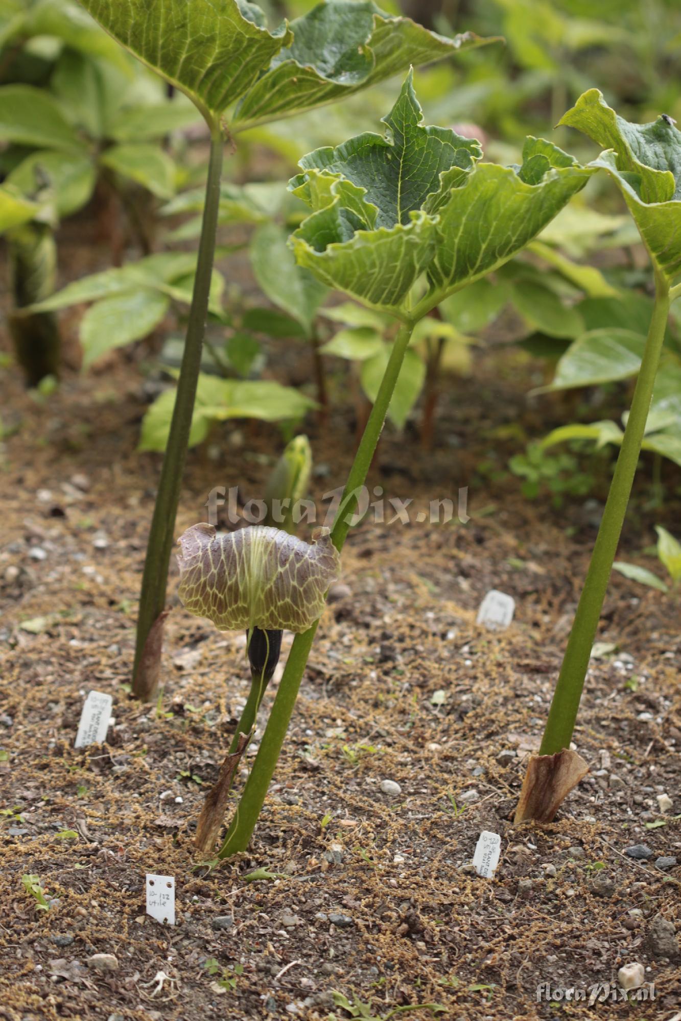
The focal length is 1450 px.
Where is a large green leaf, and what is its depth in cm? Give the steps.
Location: (223, 408)
Opposite edges: (143, 422), (309, 398)
Apparent size = √((309 − 143)² + (422 − 398)²) = 168 px
Actual size ≈ 16.1 cm
Depth = focal length × actual size ÷ apparent size = 1450 × 16.1 ÷ 168 = 139.0 cm
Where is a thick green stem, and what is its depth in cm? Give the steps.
Location: (178, 426)
Opposite edges: (137, 695), (219, 127)
Apparent size = √((219 − 137)² + (695 − 127)²) = 574 px
Actual size ≈ 40.6 cm
Depth = focal length × actual size ÷ apparent size = 1450 × 40.6 ÷ 574 = 102.6 cm
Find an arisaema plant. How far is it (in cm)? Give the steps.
Location: (394, 268)
Opposite edges: (222, 850), (455, 134)
Apparent size = √((455 − 222)² + (850 − 134)²) = 753 px
Actual size ≈ 44.4 cm
Depth = focal length × actual size ÷ apparent size = 1450 × 44.4 ÷ 753 = 85.5 cm
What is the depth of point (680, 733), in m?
1.088
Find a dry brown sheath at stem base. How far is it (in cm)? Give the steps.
Location: (218, 799)
Opposite edges: (200, 850), (242, 734)
Apparent size = √((242 − 200)² + (850 − 734)²) = 123 px
Actual size ≈ 8.0 cm
Depth = focal length × actual size ÷ apparent size = 1450 × 8.0 ÷ 123 = 94.3 cm
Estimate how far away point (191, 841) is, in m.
0.961
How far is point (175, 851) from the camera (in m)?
0.955
